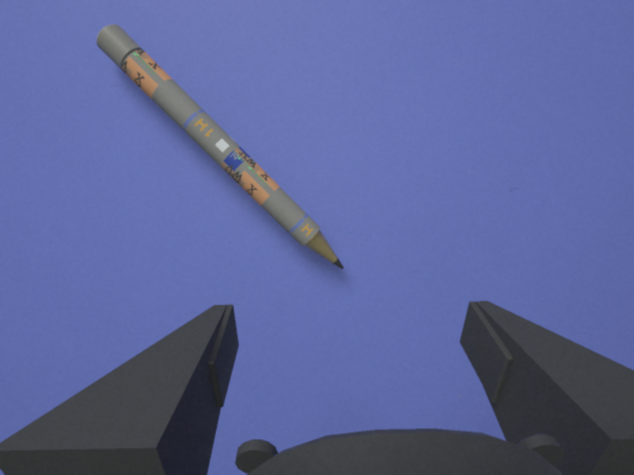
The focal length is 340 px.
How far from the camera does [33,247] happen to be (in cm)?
16.0

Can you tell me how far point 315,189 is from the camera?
15.2 cm

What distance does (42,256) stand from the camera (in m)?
0.16

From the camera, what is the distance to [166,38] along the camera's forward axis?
0.14 meters

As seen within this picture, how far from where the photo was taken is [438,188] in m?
0.15

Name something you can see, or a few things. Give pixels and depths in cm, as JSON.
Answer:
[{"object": "marker", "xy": [212, 139], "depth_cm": 13.6}]

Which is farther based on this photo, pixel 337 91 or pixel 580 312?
pixel 580 312

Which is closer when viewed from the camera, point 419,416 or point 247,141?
point 247,141

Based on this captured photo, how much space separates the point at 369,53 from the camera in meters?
0.14

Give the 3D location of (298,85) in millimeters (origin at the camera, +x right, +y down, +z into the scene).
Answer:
(-8, -63, 142)

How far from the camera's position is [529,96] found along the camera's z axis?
0.14 meters

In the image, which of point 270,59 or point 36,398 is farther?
point 36,398

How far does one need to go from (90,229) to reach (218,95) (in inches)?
3.33

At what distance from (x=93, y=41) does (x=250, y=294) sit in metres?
0.12

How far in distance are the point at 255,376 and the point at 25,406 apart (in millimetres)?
122

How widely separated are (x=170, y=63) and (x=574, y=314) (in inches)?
8.41

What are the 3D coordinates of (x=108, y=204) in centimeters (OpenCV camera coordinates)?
(-9.4, -1.5, 15.5)

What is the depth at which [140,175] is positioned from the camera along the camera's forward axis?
15.2cm
